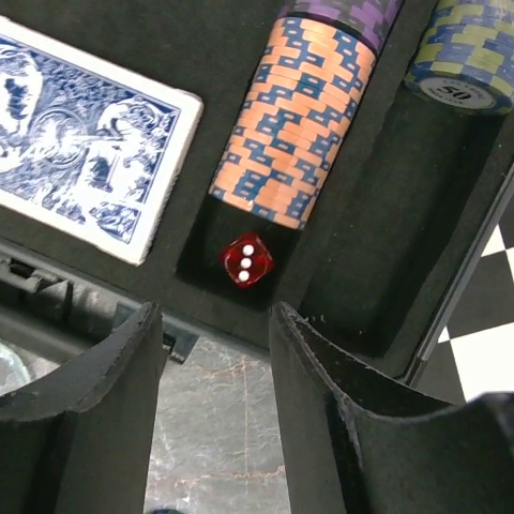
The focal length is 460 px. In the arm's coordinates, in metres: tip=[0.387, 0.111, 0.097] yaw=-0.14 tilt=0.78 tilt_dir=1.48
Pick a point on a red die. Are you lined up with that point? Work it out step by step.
Red die: pixel (246, 257)
Spot straight below the gripper: (221, 290)
Error right in the picture ≈ 0.010 m
Error up in the picture ≈ 0.014 m
Picture right, in the arm's axes = (cos(yaw), sin(yaw)) = (cos(-0.14), sin(-0.14)) = (0.990, -0.140)
Picture up, in the arm's axes = (-sin(yaw), cos(yaw)) = (0.140, 0.990)
Move = error right * picture right + error up * picture up = 0.010 * (0.990, -0.140) + 0.014 * (0.140, 0.990) = (0.012, 0.012) m
New position = tip + move = (0.387, 0.111) + (0.012, 0.012) = (0.399, 0.123) m
Distance to move = sqrt(0.012^2 + 0.012^2) = 0.017 m
Lined up (within 0.02 m)? 0.017 < 0.02, so yes
